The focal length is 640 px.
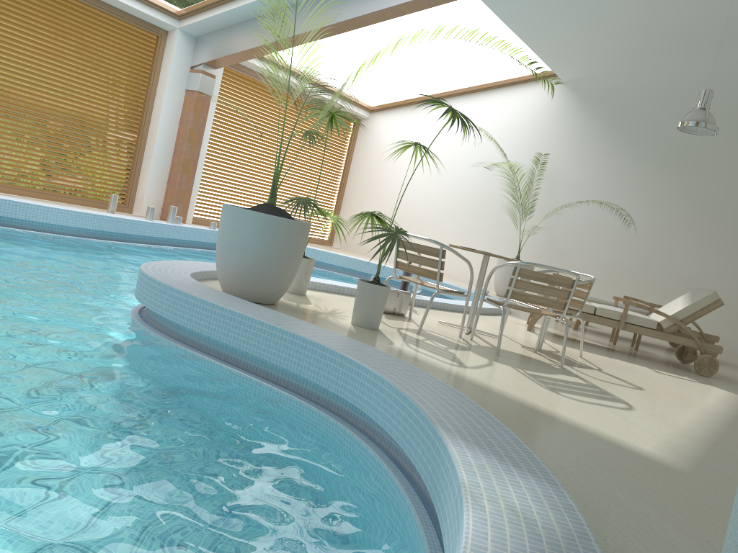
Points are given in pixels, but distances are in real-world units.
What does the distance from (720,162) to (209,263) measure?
8.77 metres

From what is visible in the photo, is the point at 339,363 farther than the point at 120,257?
No

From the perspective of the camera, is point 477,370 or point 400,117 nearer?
point 477,370

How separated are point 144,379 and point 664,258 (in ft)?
32.2

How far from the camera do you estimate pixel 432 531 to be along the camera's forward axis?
2.22m

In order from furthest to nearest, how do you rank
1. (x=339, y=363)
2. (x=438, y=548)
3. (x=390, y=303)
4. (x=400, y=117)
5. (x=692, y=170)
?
1. (x=400, y=117)
2. (x=692, y=170)
3. (x=390, y=303)
4. (x=339, y=363)
5. (x=438, y=548)

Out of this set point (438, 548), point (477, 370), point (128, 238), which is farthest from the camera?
point (128, 238)

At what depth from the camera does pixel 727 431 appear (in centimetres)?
389

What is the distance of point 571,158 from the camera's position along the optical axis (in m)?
11.8

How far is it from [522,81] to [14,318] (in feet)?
35.5

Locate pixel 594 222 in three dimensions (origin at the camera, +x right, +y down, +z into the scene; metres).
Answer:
(4.07, -0.97, 11.51)

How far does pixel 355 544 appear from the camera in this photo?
2.03 meters

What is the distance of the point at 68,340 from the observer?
11.6 feet

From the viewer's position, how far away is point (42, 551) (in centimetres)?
163

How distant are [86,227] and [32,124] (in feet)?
7.53

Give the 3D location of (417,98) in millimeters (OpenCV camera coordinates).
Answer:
(1040, -3812, 13659)

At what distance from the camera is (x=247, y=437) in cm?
272

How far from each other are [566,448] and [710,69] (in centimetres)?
1013

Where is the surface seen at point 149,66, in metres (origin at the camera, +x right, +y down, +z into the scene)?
(-3.58, -3.43, 10.42)

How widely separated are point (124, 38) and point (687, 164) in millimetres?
9367

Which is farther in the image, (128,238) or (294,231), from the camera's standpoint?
(128,238)

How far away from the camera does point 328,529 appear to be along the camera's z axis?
208 cm

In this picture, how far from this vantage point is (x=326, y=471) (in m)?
2.55
